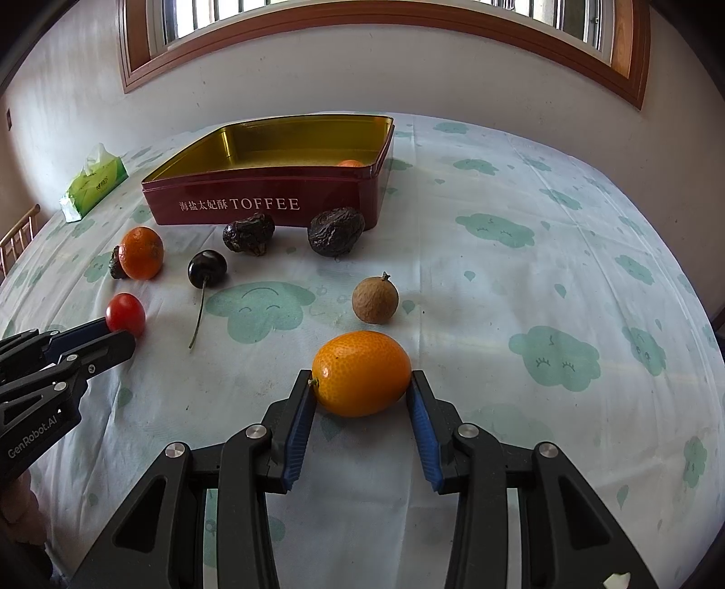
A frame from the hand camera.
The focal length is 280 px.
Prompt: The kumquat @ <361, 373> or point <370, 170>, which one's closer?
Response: The kumquat @ <361, 373>

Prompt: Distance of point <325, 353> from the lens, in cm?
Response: 10.9 cm

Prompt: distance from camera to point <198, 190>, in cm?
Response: 19.0 cm

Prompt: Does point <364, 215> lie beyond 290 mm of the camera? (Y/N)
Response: N

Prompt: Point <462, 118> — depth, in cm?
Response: 50.8 cm

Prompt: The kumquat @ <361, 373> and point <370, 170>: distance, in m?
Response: 0.134 m

